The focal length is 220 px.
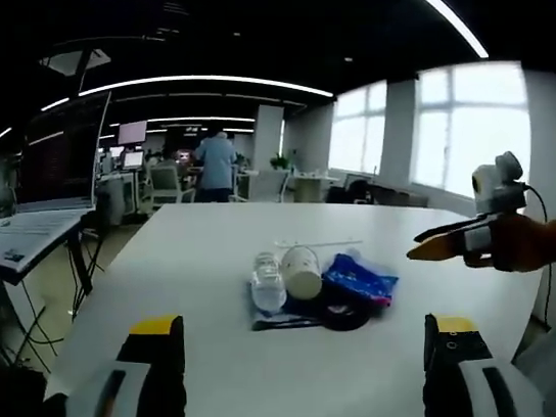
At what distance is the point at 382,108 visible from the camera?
3.157 metres

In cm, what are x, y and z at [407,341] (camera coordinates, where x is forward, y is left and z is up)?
(23.7, -19.3, -19.9)

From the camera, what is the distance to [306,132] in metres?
5.738

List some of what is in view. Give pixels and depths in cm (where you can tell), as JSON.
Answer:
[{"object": "clear plastic bottle", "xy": [267, 282]}, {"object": "white paper cup", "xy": [300, 272], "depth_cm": 30.5}, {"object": "black round ring", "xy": [342, 314]}, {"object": "blue packet", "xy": [359, 280], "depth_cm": 36.1}, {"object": "white worktop", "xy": [255, 404], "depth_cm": 15.6}]

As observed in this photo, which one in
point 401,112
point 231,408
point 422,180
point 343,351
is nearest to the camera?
point 231,408

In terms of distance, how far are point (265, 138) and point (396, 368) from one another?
237.63 inches

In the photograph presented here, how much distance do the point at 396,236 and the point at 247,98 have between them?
18.613ft

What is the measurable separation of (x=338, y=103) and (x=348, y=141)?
1056mm

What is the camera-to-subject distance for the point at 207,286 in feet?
1.234

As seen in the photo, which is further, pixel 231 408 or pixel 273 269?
pixel 273 269

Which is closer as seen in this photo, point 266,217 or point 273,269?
point 273,269

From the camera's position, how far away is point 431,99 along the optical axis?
215.2cm

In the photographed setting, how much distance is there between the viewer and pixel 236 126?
19.006 feet

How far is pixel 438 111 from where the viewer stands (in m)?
2.083

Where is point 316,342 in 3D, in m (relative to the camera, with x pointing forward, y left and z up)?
(0.255, -0.050, -0.186)

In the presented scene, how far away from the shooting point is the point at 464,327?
62mm

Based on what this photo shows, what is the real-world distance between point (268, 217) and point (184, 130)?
297.1 cm

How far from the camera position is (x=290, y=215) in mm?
944
